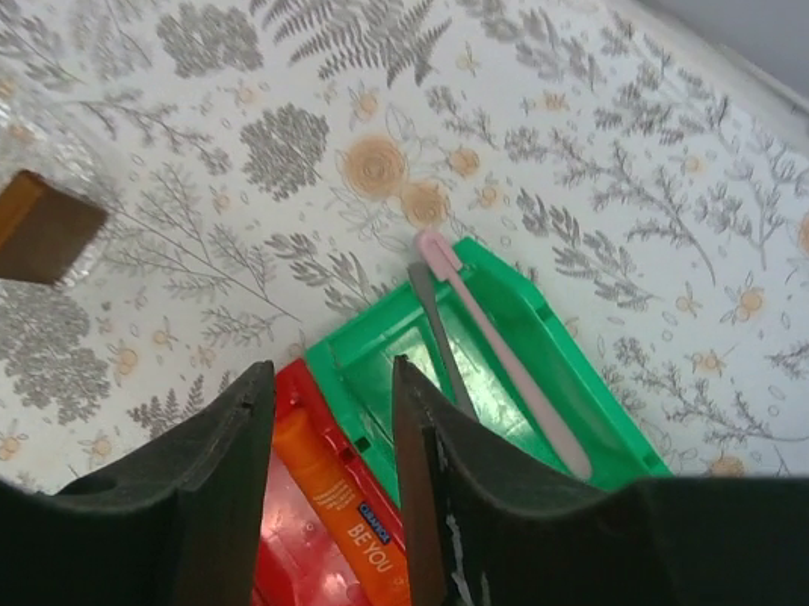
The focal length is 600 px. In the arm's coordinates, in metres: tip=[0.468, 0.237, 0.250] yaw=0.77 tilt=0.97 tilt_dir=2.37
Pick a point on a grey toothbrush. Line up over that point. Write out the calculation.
Grey toothbrush: at (436, 337)
Spot straight below the gripper: (349, 363)
Error right in the image ≈ 0.049 m
Error up in the image ≈ 0.014 m
Image right, in the arm's axes = (cos(yaw), sin(yaw)) = (cos(0.77), sin(0.77)) = (0.718, 0.696)
Image up, in the arm's axes = (-sin(yaw), cos(yaw)) = (-0.696, 0.718)
Move = error right × image right + error up × image up = 0.049 × (0.718, 0.696) + 0.014 × (-0.696, 0.718) = (0.025, 0.044) m
New position = tip + move = (0.468, 0.237) + (0.025, 0.044) = (0.493, 0.281) m
Distance to move = √(0.025² + 0.044²) = 0.051 m
Lined up before the move (within 0.02 m)? 0.051 ≥ 0.02, so no
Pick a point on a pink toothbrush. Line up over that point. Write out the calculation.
Pink toothbrush: at (502, 349)
Spot straight below the gripper: (349, 363)
Error right in the image ≈ 0.087 m
Error up in the image ≈ 0.008 m
Image right, in the arm's axes = (cos(yaw), sin(yaw)) = (cos(0.77), sin(0.77)) = (0.718, 0.696)
Image up, in the arm's axes = (-sin(yaw), cos(yaw)) = (-0.696, 0.718)
Move = error right × image right + error up × image up = 0.087 × (0.718, 0.696) + 0.008 × (-0.696, 0.718) = (0.057, 0.066) m
New position = tip + move = (0.468, 0.237) + (0.057, 0.066) = (0.525, 0.303) m
Distance to move = √(0.057² + 0.066²) = 0.087 m
Lined up before the move (within 0.02 m)? 0.087 ≥ 0.02, so no
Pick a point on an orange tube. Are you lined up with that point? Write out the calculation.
Orange tube: at (345, 517)
Spot straight below the gripper: (349, 363)
Error right in the image ≈ -0.002 m
Error up in the image ≈ -0.086 m
Image right, in the arm's axes = (cos(yaw), sin(yaw)) = (cos(0.77), sin(0.77)) = (0.718, 0.696)
Image up, in the arm's axes = (-sin(yaw), cos(yaw)) = (-0.696, 0.718)
Move = error right × image right + error up × image up = -0.002 × (0.718, 0.696) + (-0.086) × (-0.696, 0.718) = (0.058, -0.063) m
New position = tip + move = (0.468, 0.237) + (0.058, -0.063) = (0.526, 0.174) m
Distance to move = √(0.058² + (-0.063)²) = 0.086 m
Lined up (within 0.02 m)? 0.086 ≥ 0.02, so no
